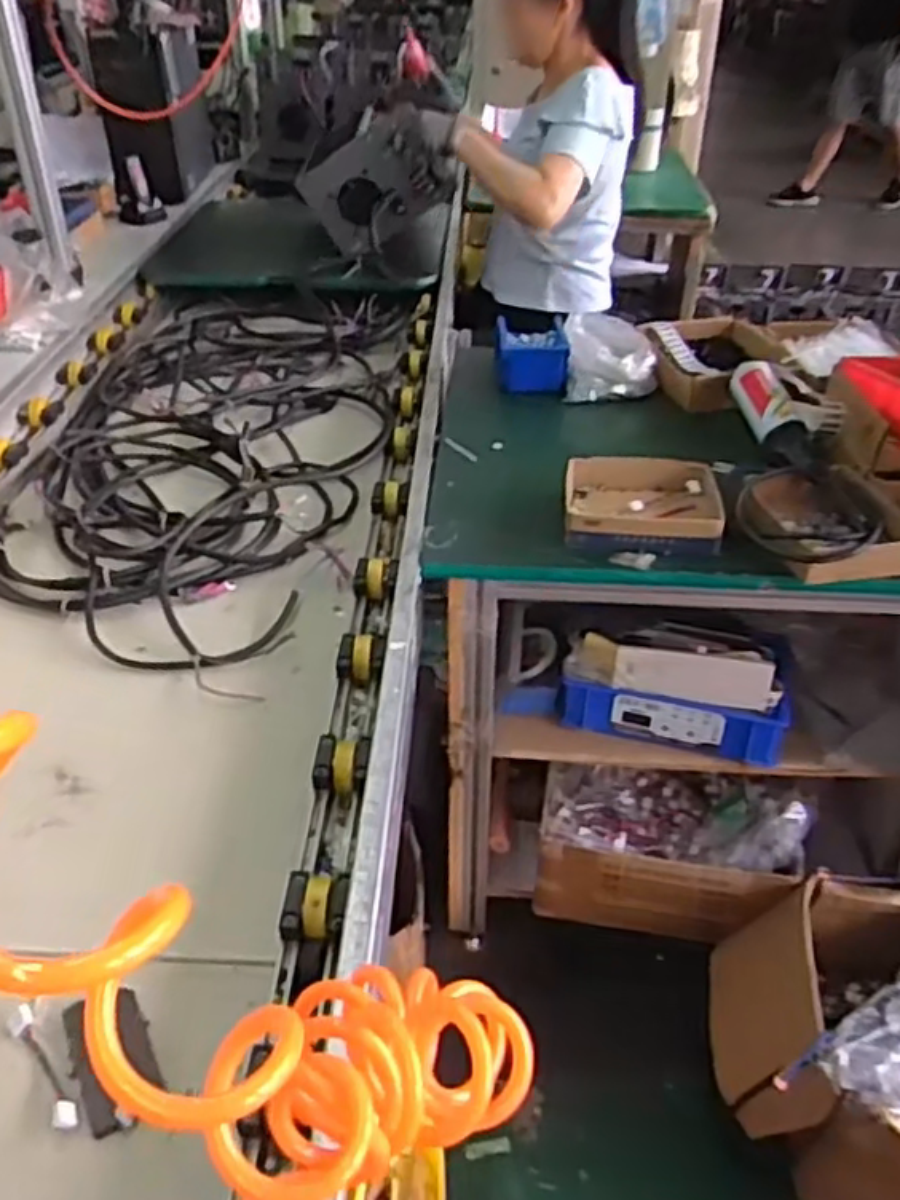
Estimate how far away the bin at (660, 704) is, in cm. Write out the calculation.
Edges: (564, 663), (789, 713)
True size ≈ 34.4 cm
Size in pixels = √((789 - 564)² + (713 - 663)²) = 230 px
Focal length ≈ 940 px
Distance from the camera = focal length × true size / size in pixels = 940 × 34.4 / 230 = 140.6 cm
